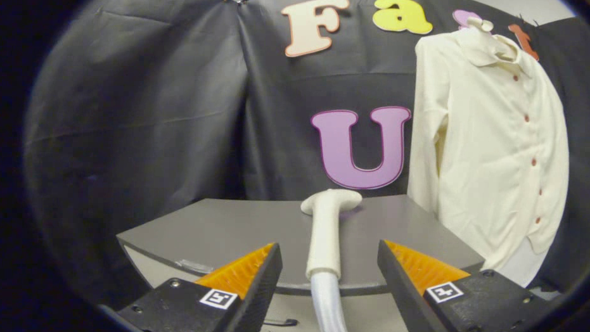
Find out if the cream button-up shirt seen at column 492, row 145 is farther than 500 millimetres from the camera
Nope

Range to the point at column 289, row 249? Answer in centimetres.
24.4 centimetres

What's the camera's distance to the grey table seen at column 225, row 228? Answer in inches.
12.9 inches

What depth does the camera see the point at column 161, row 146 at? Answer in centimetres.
45.7 centimetres

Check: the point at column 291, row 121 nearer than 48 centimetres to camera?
Nope

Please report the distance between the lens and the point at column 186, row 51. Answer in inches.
19.1 inches

